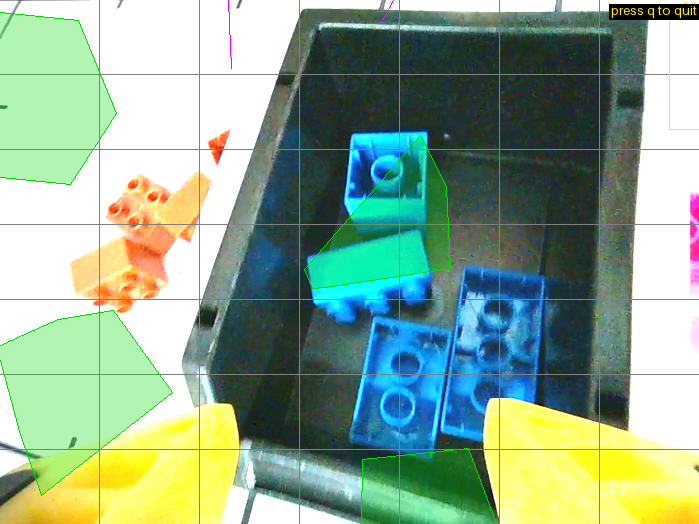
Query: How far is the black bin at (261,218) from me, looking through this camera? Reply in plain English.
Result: The black bin at (261,218) sits about 14.4 cm away.
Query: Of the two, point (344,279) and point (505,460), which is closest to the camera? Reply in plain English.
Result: That would be point (505,460).
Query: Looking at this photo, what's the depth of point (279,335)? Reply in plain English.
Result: Its depth is about 17.1 cm.
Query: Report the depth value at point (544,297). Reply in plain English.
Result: I'd estimate 16.4 cm.
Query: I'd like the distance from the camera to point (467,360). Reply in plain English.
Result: About 16.5 cm from the camera.
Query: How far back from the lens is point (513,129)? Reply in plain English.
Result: Point (513,129) sits about 18.7 cm away.
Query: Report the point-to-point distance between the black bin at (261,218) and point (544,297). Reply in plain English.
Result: Somewhere around 10.9 cm.
